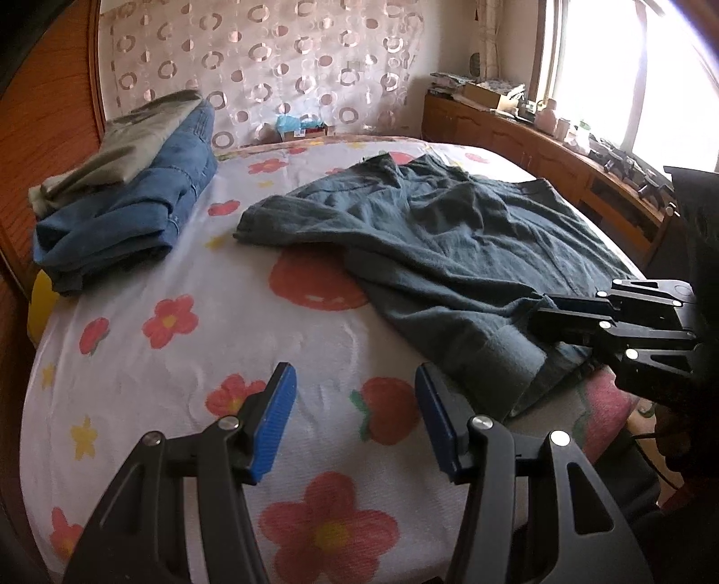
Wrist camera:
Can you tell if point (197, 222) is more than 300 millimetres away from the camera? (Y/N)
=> N
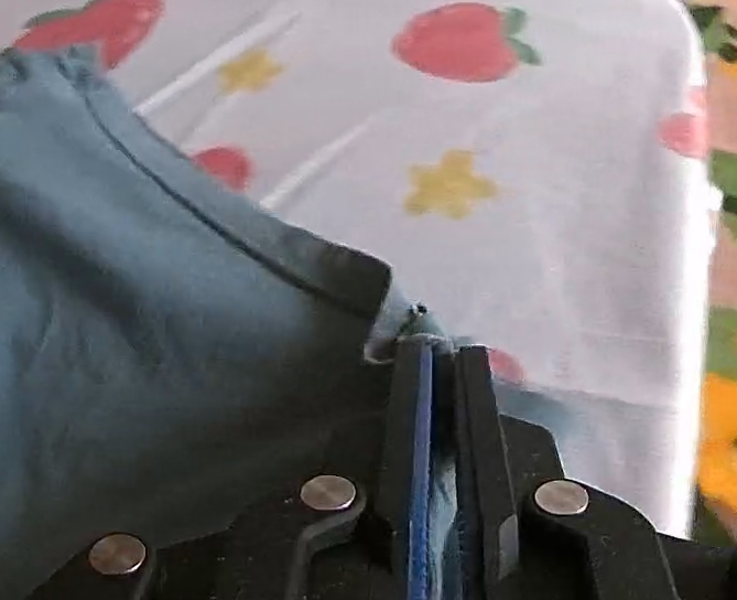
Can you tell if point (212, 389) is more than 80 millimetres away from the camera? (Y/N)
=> Y
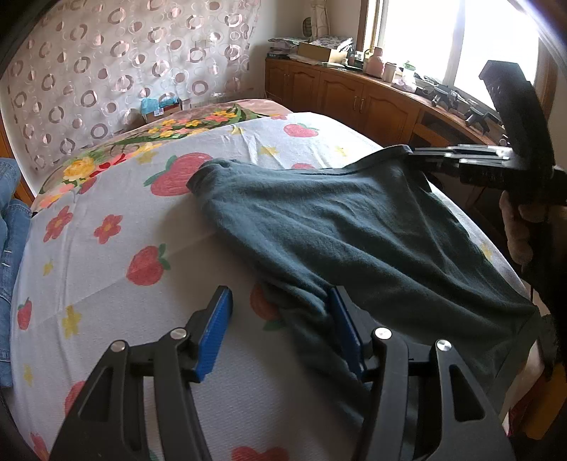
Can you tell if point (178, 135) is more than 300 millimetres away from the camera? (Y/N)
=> Y
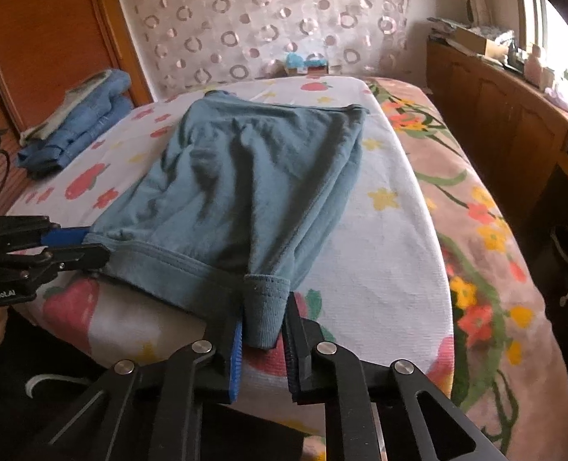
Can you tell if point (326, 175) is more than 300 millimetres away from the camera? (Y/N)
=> N
